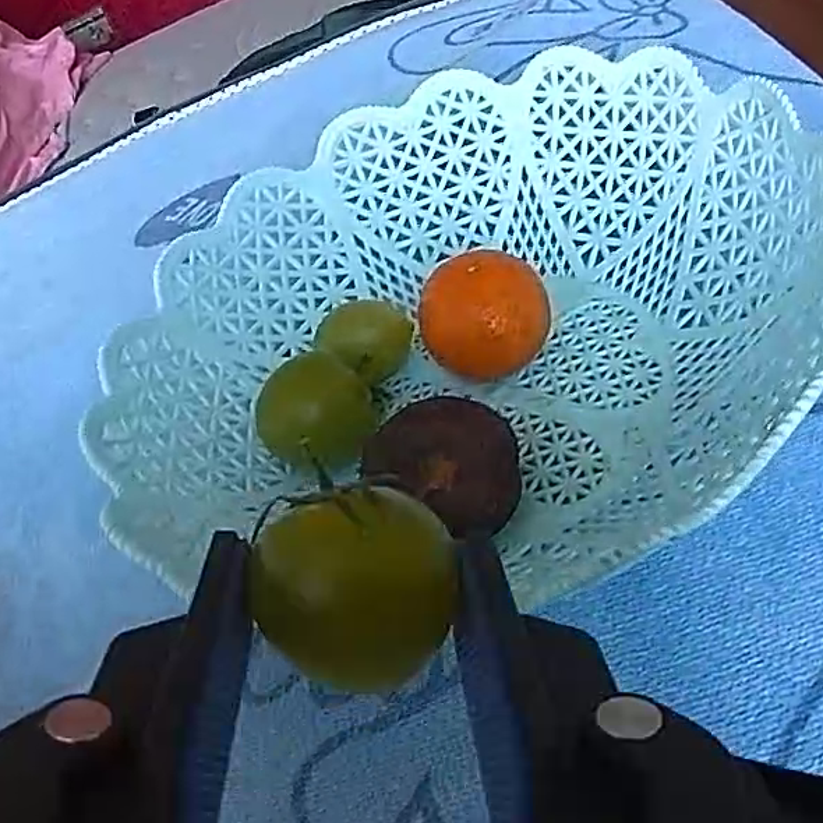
If a marble started at the basket at [684, 221] and rolled straight toward the left edge of the photo, would it cross the photo's centre line? yes
After mirroring the image horizontally, which of the two has the larger x coordinate, the green tomato at [350, 586] or the orange tomato at [481, 315]? the green tomato
Which of the green tomato at [350, 586] or the orange tomato at [481, 315] would a right-to-left scan of the image pass over second? the green tomato
